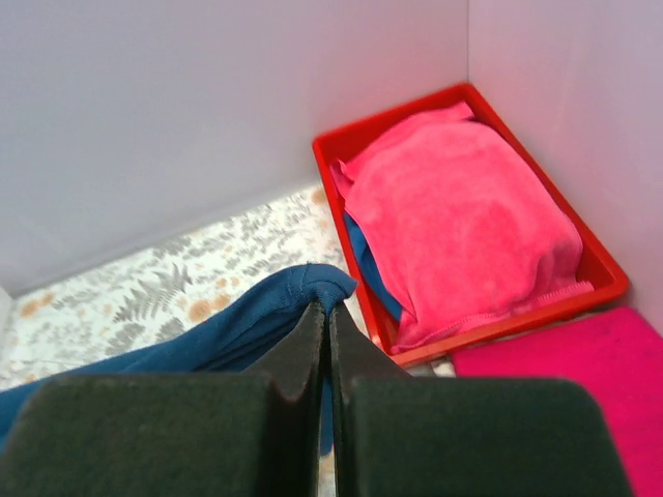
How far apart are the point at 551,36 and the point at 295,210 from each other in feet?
1.504

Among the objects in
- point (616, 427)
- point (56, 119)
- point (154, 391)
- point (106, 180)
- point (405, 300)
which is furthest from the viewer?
point (106, 180)

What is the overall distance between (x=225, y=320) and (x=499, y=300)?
401mm

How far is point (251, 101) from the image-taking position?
642 millimetres

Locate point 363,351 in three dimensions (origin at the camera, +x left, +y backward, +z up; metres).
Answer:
(-0.007, -0.093, -0.022)

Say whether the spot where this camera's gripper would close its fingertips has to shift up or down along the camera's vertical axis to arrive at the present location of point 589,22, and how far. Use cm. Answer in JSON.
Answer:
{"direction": "up", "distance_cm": 23.5}

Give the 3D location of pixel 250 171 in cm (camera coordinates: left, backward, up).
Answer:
(14.9, -74.4, 14.9)

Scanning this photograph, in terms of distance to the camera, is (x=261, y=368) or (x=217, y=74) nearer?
(x=261, y=368)

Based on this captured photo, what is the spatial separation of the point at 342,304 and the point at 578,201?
1.556 ft

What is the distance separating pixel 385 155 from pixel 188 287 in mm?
403

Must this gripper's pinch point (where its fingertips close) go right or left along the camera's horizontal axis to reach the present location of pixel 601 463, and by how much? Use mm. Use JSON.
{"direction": "right", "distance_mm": 21}

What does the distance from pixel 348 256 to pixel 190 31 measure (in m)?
0.372

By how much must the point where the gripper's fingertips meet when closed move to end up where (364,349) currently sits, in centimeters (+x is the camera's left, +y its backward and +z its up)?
(-0.9, 5.5, -0.3)

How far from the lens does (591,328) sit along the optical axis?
44.1 centimetres

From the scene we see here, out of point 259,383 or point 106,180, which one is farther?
point 106,180

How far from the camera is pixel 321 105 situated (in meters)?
0.674

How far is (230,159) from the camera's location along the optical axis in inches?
28.24

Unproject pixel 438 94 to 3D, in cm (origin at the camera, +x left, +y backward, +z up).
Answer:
(-18.4, -69.6, 27.2)

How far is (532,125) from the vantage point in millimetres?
539

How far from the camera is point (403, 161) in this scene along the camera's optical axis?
2.039 ft

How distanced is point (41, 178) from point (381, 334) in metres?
0.607

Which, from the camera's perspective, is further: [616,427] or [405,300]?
[405,300]

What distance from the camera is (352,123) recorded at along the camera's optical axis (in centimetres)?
71.0

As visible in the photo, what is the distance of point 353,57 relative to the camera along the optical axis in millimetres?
622

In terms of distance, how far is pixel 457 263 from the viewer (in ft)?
1.636

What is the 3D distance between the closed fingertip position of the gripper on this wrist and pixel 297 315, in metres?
0.014

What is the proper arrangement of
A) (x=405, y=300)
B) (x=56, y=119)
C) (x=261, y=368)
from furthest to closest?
(x=56, y=119) → (x=405, y=300) → (x=261, y=368)
